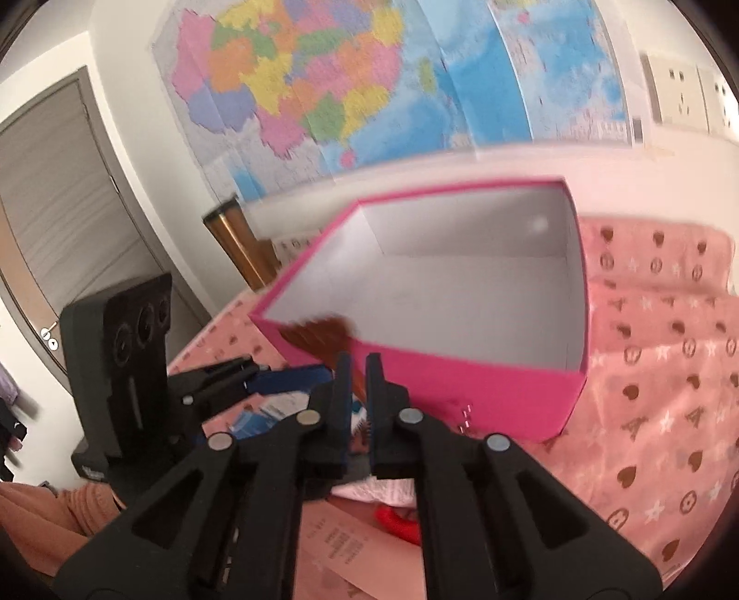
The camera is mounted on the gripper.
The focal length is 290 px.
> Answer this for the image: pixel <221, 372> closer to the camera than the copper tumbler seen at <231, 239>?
Yes.
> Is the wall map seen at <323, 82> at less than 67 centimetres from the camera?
Yes.
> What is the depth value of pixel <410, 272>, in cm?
Roughly 39.3 centimetres from the viewpoint.
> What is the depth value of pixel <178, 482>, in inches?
It's 1.8 inches away.
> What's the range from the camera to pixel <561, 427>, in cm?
Depth: 13.5 centimetres.
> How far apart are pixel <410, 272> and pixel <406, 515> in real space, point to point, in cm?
The distance is about 30.5 centimetres.
